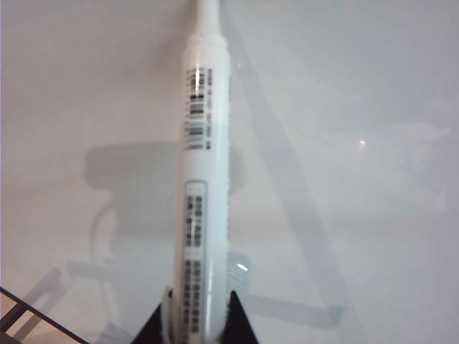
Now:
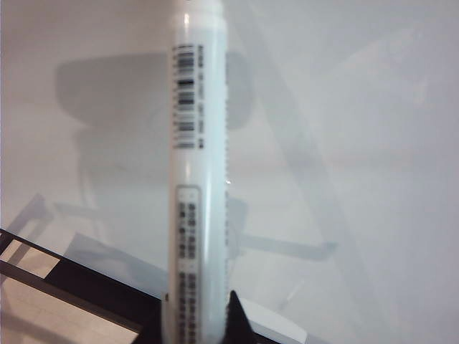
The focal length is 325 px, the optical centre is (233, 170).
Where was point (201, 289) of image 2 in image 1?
moved
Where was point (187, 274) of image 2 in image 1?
moved
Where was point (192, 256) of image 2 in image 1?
moved
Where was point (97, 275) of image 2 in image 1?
out of view
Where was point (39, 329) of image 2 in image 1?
out of view
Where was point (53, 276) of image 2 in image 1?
out of view
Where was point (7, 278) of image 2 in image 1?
out of view
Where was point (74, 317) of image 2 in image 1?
out of view
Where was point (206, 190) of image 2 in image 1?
moved
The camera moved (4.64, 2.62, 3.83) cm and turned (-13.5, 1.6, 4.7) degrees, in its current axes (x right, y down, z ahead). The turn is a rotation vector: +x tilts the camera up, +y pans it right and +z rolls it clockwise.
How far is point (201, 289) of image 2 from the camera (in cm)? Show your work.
Same point in image 1: it moved, so can't triangulate
Estimated depth ≈ 8.1 cm
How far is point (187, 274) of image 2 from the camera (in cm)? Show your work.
Same point in image 1: it moved, so can't triangulate
Estimated depth ≈ 8.0 cm
